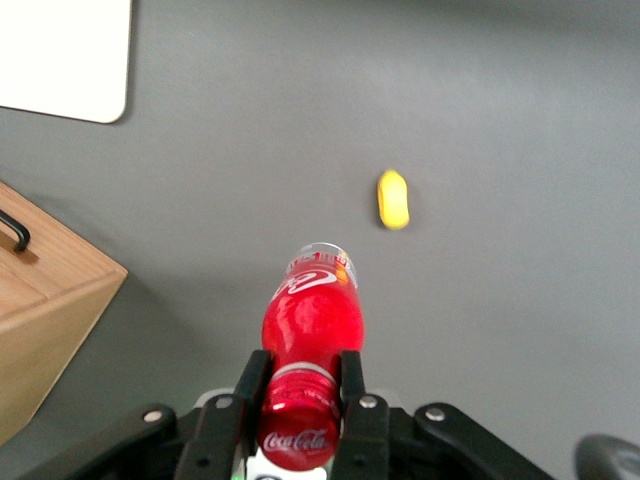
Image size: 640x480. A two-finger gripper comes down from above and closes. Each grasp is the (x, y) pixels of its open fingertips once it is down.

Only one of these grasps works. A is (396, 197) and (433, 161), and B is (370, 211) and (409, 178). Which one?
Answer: B

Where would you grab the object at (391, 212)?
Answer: [[371, 201], [410, 197]]

